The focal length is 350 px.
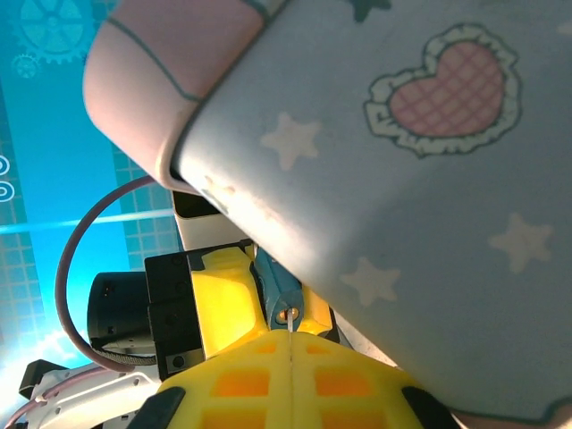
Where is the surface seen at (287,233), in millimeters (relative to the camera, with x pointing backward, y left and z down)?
(-65, 0, 3)

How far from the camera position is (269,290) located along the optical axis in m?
0.124

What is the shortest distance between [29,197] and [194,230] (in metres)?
0.718

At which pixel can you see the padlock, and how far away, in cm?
(276,289), 12.2 cm

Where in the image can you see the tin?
[402, 178]

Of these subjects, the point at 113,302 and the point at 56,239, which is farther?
the point at 56,239

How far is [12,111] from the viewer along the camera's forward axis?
704mm

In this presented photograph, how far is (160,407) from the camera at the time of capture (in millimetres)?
58

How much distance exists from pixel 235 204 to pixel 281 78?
25mm

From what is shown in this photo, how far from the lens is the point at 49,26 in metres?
0.697

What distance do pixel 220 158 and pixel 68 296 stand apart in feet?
2.799

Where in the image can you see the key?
[289, 323]

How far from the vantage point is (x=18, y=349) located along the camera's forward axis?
29.73 inches

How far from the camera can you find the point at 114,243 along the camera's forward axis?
76.0cm

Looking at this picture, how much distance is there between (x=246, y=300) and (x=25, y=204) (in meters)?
0.805

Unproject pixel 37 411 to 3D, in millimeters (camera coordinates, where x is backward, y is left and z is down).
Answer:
(-347, 249, 194)

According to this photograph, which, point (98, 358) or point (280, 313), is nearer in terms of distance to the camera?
point (280, 313)

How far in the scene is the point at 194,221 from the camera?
0.653 feet

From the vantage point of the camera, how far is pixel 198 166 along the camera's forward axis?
0.071 metres

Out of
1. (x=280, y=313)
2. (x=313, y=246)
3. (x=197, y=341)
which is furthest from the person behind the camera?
(x=197, y=341)
